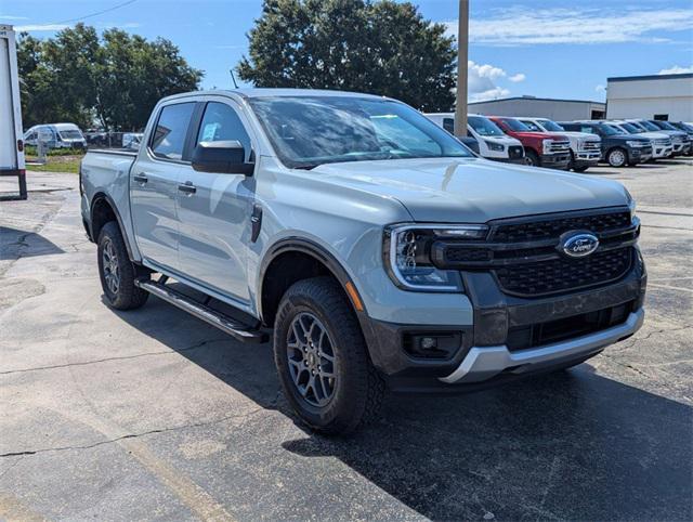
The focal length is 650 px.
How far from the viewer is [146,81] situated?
188 feet

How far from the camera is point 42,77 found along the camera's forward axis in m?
56.3

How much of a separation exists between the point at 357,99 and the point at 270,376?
2.19 meters

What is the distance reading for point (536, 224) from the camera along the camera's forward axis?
3170 millimetres

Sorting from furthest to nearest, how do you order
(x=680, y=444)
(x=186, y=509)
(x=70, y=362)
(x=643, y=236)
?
(x=643, y=236), (x=70, y=362), (x=680, y=444), (x=186, y=509)

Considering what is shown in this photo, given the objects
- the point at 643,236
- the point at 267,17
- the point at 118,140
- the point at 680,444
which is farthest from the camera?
the point at 267,17

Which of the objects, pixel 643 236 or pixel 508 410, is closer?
pixel 508 410

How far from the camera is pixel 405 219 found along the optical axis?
9.96ft

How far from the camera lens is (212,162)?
3.97 meters

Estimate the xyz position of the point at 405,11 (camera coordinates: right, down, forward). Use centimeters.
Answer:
(439, -1855, 4838)

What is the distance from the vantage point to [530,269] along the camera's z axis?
3162 mm

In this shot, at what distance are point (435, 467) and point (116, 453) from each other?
1707mm

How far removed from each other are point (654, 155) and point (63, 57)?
4962 centimetres

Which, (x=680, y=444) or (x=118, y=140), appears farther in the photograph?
(x=118, y=140)

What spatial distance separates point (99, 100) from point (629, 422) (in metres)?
60.4

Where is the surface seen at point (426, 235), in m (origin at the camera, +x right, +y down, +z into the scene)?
(0.37, -0.12, 3.05)

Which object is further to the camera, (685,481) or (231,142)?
(231,142)

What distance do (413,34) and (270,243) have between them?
158 feet

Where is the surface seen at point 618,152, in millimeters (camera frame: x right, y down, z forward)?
(10800, -4316, 25812)

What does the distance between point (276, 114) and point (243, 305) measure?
1311 mm

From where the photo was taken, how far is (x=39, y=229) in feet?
36.8

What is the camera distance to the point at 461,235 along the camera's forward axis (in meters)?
3.03

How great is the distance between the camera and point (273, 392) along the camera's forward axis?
434cm
